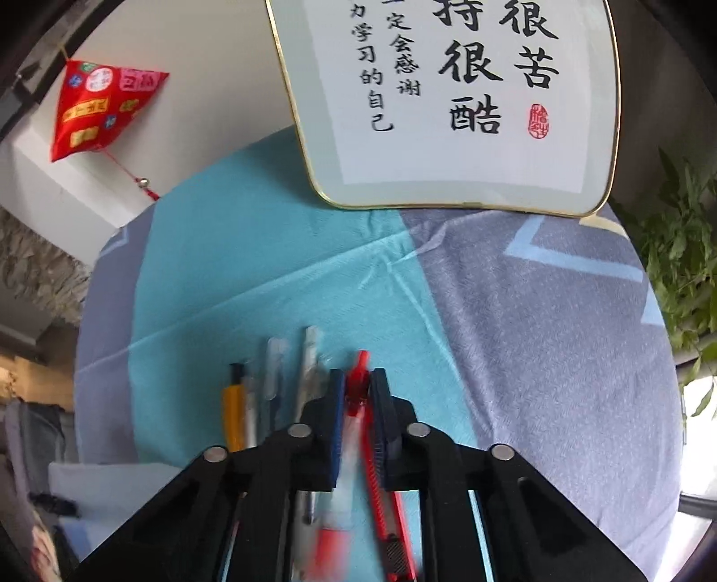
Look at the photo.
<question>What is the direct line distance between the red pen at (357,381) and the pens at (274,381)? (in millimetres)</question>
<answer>About 48 millimetres, straight-line.</answer>
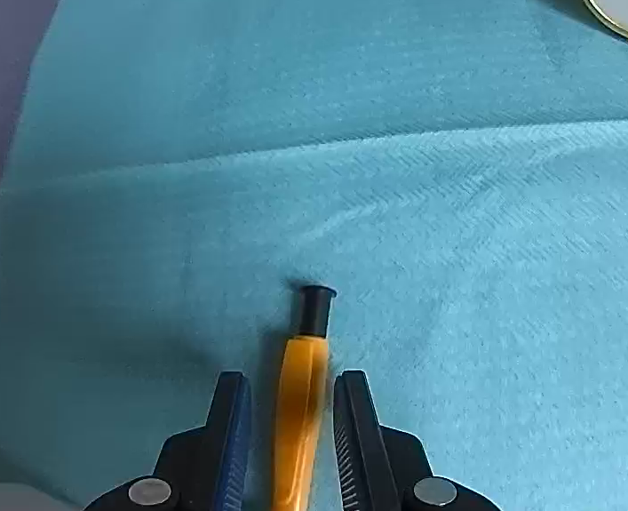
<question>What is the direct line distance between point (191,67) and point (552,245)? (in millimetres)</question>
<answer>About 128 millimetres, straight-line.</answer>
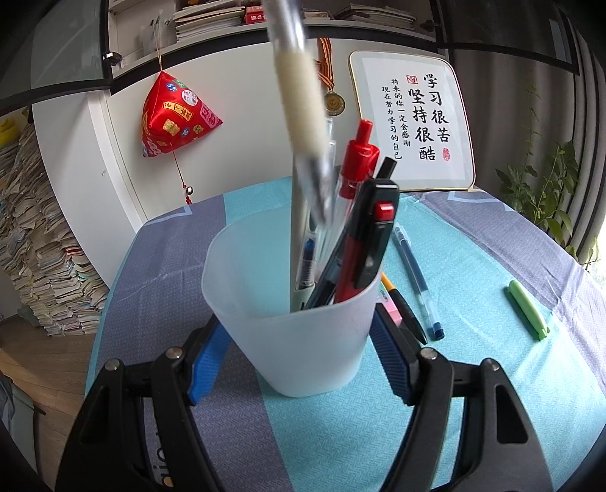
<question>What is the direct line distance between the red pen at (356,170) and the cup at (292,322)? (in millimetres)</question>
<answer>About 56 millimetres, straight-line.</answer>
